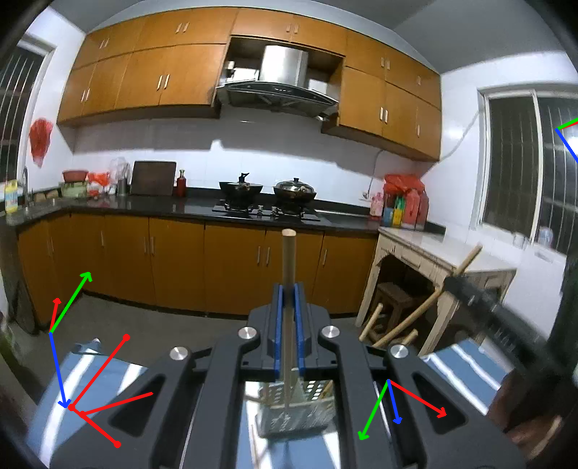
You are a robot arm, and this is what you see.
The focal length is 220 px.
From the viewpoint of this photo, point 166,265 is 1.30 m away.
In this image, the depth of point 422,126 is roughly 1.57 m.
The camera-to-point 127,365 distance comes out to 0.33 m.
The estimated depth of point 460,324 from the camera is 1.35 m.
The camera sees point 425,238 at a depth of 1.30 m.
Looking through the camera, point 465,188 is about 1.40 m away.
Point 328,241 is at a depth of 1.45 m.
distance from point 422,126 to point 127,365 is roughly 2.37 m
